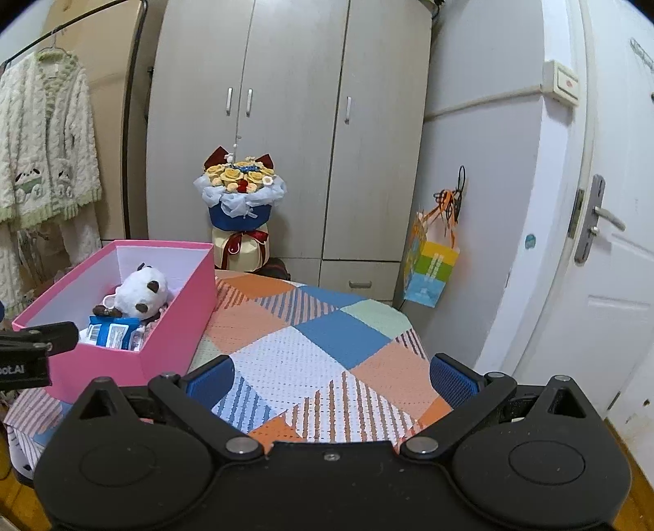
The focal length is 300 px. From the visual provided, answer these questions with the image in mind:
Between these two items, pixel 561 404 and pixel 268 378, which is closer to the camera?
pixel 561 404

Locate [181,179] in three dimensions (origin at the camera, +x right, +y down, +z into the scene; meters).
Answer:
(-0.544, -0.396, 0.969)

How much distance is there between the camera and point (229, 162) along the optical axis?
841mm

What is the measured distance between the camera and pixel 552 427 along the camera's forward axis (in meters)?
0.05

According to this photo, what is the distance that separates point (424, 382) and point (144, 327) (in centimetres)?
39.8

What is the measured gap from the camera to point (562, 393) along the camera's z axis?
0.220 feet

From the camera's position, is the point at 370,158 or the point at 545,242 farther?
the point at 370,158

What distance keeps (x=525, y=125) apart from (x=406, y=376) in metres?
0.61

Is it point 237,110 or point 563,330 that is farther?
point 237,110

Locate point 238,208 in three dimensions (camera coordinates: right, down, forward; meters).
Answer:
(-0.253, -0.217, 0.793)

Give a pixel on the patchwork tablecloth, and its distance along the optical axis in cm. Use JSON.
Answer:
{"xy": [339, 339], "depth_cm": 47.3}

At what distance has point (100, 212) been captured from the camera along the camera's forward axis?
1.04 metres

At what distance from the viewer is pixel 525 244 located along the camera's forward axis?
58.0 cm

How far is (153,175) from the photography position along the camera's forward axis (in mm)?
933

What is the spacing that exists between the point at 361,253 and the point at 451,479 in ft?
3.96

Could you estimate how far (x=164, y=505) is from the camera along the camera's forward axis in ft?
0.12

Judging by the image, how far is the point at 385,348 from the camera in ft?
1.54

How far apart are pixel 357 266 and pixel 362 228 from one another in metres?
0.16
